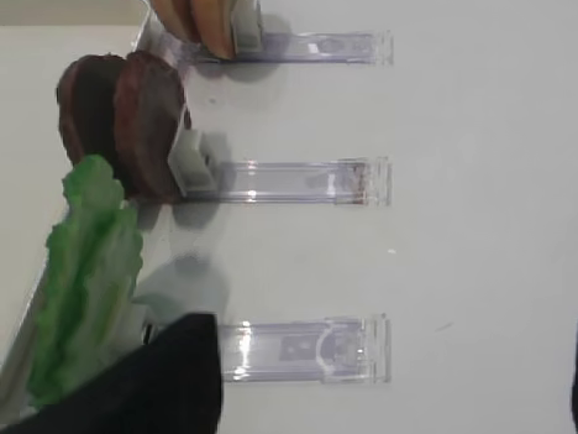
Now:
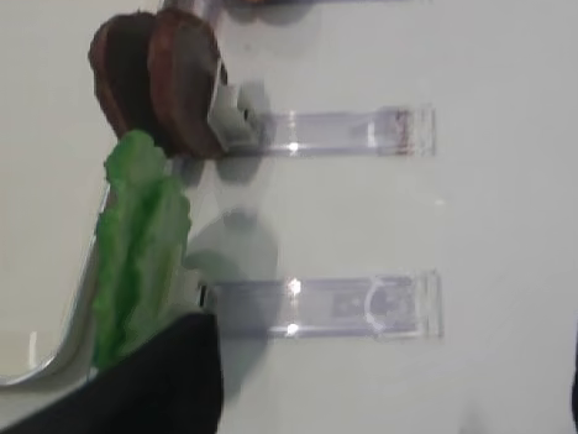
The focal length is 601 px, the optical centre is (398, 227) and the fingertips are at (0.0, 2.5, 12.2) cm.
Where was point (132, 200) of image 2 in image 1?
[86, 220]
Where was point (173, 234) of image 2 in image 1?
[123, 265]
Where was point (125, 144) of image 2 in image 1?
[84, 165]
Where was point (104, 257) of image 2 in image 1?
[54, 269]
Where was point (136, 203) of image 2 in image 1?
[90, 224]
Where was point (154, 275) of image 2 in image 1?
[101, 300]
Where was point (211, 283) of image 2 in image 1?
[157, 323]
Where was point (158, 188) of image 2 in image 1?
[114, 214]
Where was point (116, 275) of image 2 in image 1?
[64, 289]
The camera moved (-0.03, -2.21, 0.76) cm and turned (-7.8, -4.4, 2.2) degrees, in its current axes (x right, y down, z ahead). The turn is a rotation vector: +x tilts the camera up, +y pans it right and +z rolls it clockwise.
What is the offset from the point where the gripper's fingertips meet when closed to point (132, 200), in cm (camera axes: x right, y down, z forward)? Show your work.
Match in image 1: (86, 220)
Lens distortion: small
Corrected for the turn = (86, 220) rotated by (7.8, 4.4, -2.2) degrees = (138, 150)
Shift in y = 150 - 200 = -50 px
Pixels from centre = 150 - 227 = -77 px
Depth = (focal length * move down - pixels from centre * move ahead) / shift = (601 * (-2.21) - (-77) * 0.76) / (-50) = (-1328.21 - (-58.52)) / (-50) = -1269.69 / (-50) = 25.4 cm
Right of the camera = (x - centre x) * depth / focal length = (132 - 398) * 25.4 / 601 = -11.2 cm
Down from the camera = (y - centre y) * depth / focal length = (200 - 227) * 25.4 / 601 = -1.1 cm
Offset = (right, down, depth) - fingertips = (-11.2, -1.1, 25.4) - (0.0, 2.5, 12.2) = (-11.2, -3.6, 13.2) cm
Would closing now pinch that exact spot? no
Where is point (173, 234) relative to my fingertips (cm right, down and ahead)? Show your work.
Match in image 1: (123, 265)
Lens distortion: small
Corrected for the turn = (123, 265) rotated by (7.8, 4.4, -2.2) degrees = (177, 192)
Shift in y = 192 - 234 = -42 px
Pixels from centre = 192 - 227 = -35 px
Depth = (focal length * move down - pixels from centre * move ahead) / shift = (601 * (-2.21) - (-35) * 0.76) / (-42) = (-1328.21 - (-26.6)) / (-42) = -1301.61 / (-42) = 31.0 cm
Right of the camera = (x - centre x) * depth / focal length = (173 - 398) * 31.0 / 601 = -11.6 cm
Down from the camera = (y - centre y) * depth / focal length = (234 - 227) * 31.0 / 601 = 0.4 cm
Offset = (right, down, depth) - fingertips = (-11.6, 0.4, 31.0) - (0.0, 2.5, 12.2) = (-11.6, -2.1, 18.8) cm
Would closing now pinch that exact spot? no
